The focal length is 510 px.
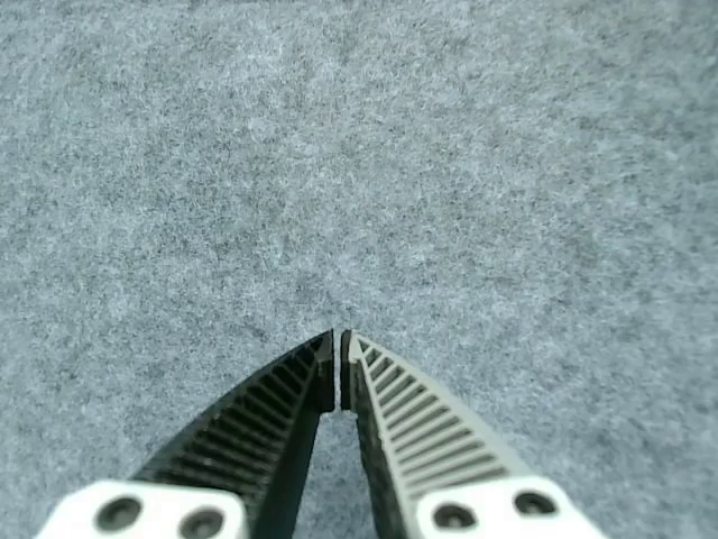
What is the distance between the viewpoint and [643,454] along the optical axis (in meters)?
0.122

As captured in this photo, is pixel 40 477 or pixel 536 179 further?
pixel 40 477

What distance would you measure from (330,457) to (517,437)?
0.166ft

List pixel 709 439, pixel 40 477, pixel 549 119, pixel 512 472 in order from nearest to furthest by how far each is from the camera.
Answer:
pixel 512 472
pixel 709 439
pixel 549 119
pixel 40 477

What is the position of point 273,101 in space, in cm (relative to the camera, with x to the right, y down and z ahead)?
(-2.8, -5.4, 16.3)

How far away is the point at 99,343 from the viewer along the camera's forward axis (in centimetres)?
16.7

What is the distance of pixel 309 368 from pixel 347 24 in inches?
4.33

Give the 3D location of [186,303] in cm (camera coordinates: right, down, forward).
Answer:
(-5.5, 1.1, 16.1)

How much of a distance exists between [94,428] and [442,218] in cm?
12.8

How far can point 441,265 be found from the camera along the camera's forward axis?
14.2 cm

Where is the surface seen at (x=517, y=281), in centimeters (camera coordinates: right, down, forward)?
(4.2, 0.3, 13.6)

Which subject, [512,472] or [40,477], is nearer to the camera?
[512,472]

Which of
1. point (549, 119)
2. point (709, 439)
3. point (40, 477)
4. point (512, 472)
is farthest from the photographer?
point (40, 477)

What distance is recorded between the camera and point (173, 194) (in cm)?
16.8

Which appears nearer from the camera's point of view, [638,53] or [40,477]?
[638,53]

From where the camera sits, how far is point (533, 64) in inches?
5.63

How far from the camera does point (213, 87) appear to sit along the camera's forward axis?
17.0 cm

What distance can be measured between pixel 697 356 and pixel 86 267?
0.599ft

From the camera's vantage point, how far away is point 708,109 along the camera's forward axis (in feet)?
0.424

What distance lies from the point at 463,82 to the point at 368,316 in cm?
7.3

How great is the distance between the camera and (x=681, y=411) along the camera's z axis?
12.1 centimetres

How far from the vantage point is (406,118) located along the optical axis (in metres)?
0.151

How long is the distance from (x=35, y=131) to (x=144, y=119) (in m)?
0.047
